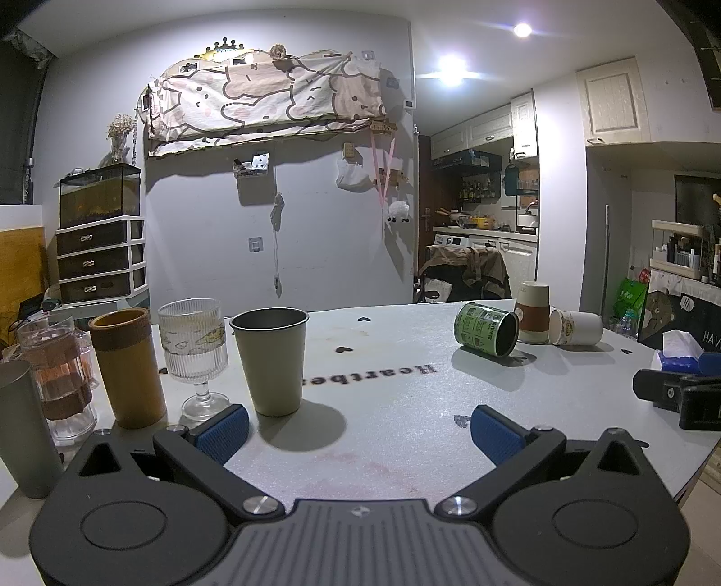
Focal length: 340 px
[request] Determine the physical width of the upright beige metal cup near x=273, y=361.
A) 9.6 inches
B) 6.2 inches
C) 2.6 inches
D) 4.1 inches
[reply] C
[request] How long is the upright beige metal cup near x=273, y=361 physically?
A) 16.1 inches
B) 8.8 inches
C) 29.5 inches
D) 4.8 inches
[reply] D
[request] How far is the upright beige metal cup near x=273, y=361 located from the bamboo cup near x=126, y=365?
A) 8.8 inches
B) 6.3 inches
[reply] B
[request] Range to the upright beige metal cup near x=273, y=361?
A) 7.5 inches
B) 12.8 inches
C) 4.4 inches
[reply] B
